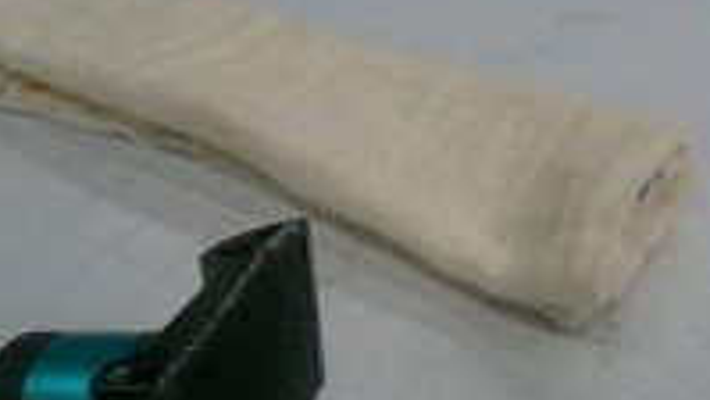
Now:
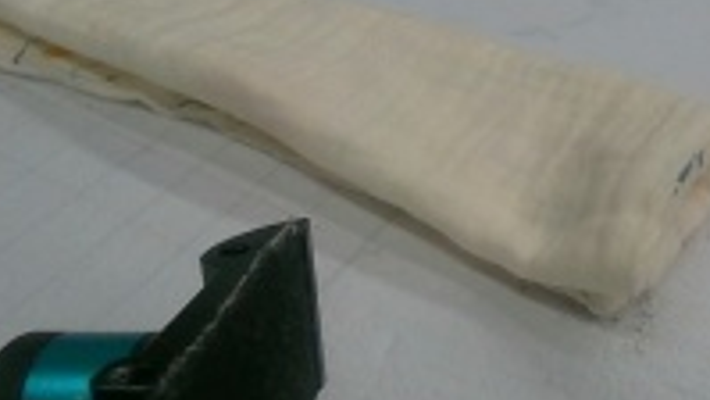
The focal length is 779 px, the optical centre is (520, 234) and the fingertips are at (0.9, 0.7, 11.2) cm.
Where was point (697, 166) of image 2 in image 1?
[656, 183]
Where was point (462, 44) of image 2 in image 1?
[431, 71]
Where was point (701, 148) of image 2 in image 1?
[659, 166]
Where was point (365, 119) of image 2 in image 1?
[339, 146]
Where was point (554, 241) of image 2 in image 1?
[522, 258]
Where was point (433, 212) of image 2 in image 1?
[405, 233]
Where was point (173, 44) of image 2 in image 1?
[151, 77]
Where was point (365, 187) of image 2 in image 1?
[340, 211]
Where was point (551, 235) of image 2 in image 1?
[519, 252]
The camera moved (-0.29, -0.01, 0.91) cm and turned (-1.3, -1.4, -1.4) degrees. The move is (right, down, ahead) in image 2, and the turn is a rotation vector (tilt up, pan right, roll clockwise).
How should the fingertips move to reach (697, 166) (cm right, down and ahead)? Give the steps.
Same point in image 1: (656, 183)
Lens distortion: small
With the camera's turn undone = (656, 183) rotated by (1.3, 1.4, 1.4) degrees = (677, 169)
Shift in x = 677 − 697 = -20 px
Pixels from centre = 677 − 520 = 157 px
Depth = (focal length × move right − pixels from centre × move ahead) / shift = (779 × (-0.29) − 157 × 0.91) / (-20) = (-225.91 − 142.87) / (-20) = -368.78 / (-20) = 18.4 cm
Right of the camera = (x − centre x) × depth / focal length = (697 − 520) × 18.4 / 779 = 4.2 cm
Down from the camera = (y − centre y) × depth / focal length = (166 − 234) × 18.4 / 779 = -1.6 cm
Offset = (right, down, depth) − fingertips = (4.2, -1.6, 18.4) − (0.9, 0.7, 11.2) = (3.3, -2.3, 7.2) cm
Would closing now pinch that exact spot? no
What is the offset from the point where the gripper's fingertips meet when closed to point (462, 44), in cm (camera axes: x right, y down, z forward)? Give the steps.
Same point in image 1: (431, 71)
Lens distortion: small
With the camera's turn undone = (431, 71) rotated by (1.3, 1.4, 1.4) degrees = (454, 51)
Shift in x = 454 − 462 = -8 px, too small to triangulate
Depth by eye ≈ 23.5 cm
Right of the camera = (x − centre x) × depth / focal length = (462 − 520) × 23.5 / 779 = -1.7 cm
Down from the camera = (y − centre y) × depth / focal length = (44 − 234) × 23.5 / 779 = -5.7 cm
Offset = (right, down, depth) − fingertips = (-1.7, -5.7, 23.5) − (0.9, 0.7, 11.2) = (-2.6, -6.4, 12.3) cm
Would closing now pinch that exact spot? no
